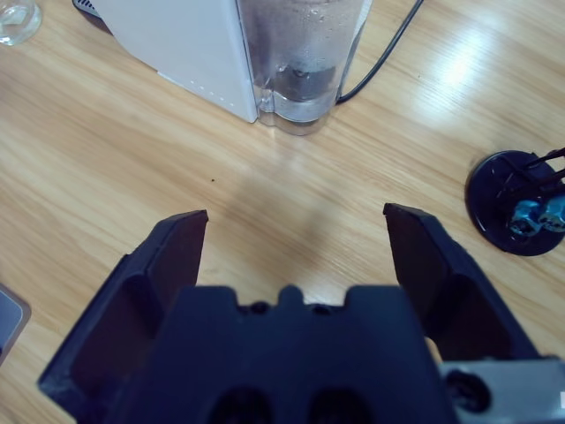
| the point at <116, 303> camera depth | 6.5 centimetres |
| the point at <102, 29> camera depth | 30.1 centimetres |
| depth reading for the point at <66, 126> | 27.8 centimetres |
| depth diff the point at <547, 283> - the point at <313, 16> | 10.9 centimetres |
| depth of the point at <11, 336> | 23.1 centimetres |
